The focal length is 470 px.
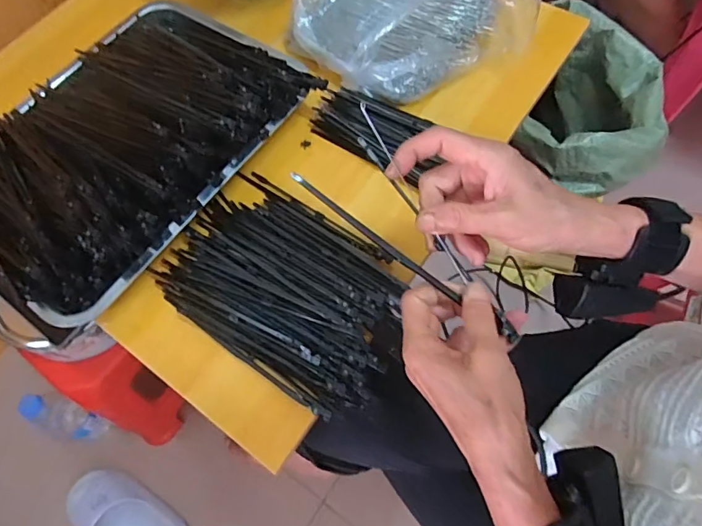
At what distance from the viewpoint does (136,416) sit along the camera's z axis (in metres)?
0.75

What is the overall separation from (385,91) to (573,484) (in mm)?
388

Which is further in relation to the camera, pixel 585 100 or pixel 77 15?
pixel 585 100

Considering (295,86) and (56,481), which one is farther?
(56,481)

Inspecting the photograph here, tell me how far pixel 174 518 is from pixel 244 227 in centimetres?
62.2

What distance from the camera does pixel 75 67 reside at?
1.673 ft

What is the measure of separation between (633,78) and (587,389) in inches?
23.73

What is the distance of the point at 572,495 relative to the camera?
0.967ft

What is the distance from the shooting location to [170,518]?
2.653 feet

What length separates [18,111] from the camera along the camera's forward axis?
0.48 meters

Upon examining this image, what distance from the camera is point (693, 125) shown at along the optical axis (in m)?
1.18

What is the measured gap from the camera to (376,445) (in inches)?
16.51

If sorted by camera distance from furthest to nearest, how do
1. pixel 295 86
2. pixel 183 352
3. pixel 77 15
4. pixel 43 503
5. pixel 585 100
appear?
pixel 43 503 > pixel 585 100 > pixel 77 15 > pixel 295 86 > pixel 183 352

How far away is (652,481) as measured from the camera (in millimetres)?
299

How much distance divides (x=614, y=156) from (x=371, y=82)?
1.308ft

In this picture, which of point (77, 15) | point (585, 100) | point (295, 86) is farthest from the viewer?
point (585, 100)

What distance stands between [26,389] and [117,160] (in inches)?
33.04

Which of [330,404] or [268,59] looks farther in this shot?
[268,59]

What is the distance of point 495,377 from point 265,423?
0.20 meters

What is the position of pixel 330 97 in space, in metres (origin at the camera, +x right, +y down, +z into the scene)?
(-0.023, -0.180, 0.508)

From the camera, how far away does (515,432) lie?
266 mm

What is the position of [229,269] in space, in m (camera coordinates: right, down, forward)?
(-0.110, 0.005, 0.424)

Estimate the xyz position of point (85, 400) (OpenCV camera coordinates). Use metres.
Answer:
(-0.375, 0.193, 0.668)
